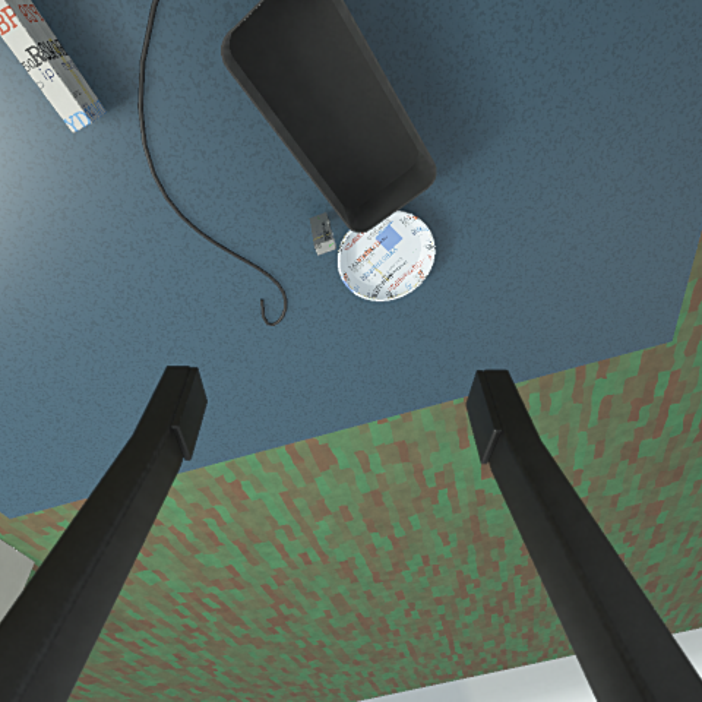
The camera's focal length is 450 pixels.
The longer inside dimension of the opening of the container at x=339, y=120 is 19.8 cm.
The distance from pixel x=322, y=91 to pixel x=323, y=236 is 13.3 cm.
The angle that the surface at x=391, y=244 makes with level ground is 0 deg.
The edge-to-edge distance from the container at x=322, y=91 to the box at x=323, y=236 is 1.7 cm.
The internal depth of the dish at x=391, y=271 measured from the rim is 1.6 cm.
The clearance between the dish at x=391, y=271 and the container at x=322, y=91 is 0.5 cm.
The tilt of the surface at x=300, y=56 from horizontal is 0 deg.
